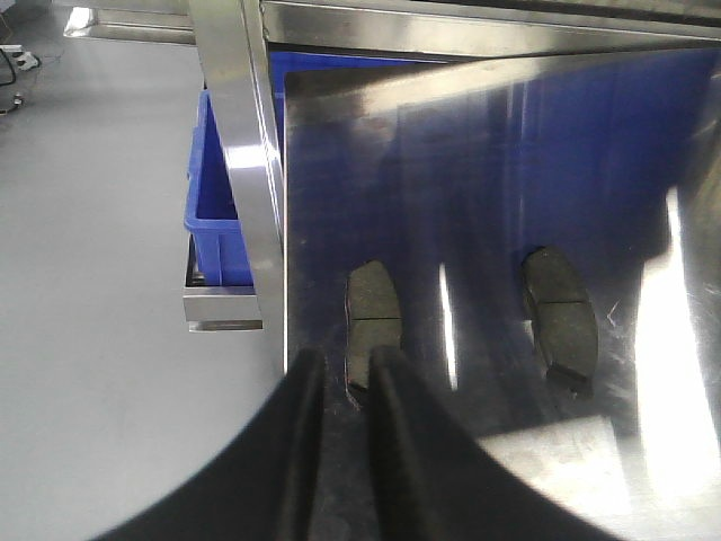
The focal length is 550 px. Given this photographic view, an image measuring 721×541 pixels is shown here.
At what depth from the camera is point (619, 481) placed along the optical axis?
0.292 m

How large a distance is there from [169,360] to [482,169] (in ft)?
3.134

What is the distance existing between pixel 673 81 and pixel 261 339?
36.87 inches

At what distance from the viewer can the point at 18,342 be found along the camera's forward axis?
4.090 ft

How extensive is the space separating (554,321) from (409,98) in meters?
0.269

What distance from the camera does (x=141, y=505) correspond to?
101.2 centimetres

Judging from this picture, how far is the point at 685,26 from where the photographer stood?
0.599 metres

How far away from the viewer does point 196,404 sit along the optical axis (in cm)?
114.2

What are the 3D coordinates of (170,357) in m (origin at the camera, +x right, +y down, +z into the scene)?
(-0.385, 0.244, 1.215)

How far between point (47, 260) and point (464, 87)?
1.244 meters

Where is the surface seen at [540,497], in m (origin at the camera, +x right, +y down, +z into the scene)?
(0.023, 0.030, 0.067)

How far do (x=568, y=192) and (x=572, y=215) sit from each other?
2.7cm

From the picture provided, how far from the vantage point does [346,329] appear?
1.169 feet

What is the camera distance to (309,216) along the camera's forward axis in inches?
16.77

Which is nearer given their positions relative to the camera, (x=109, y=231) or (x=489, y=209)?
(x=489, y=209)

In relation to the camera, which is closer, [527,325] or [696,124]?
[527,325]

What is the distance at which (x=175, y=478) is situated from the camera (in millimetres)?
1044

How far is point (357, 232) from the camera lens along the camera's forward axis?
0.413 m

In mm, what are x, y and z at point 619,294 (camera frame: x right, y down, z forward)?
(181, 33, 372)

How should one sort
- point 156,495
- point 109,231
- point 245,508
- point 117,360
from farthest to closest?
point 109,231 → point 117,360 → point 156,495 → point 245,508

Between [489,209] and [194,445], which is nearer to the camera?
[489,209]

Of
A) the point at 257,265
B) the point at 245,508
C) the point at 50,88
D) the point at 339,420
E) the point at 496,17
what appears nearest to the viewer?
the point at 245,508

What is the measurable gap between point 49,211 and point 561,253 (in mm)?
1507
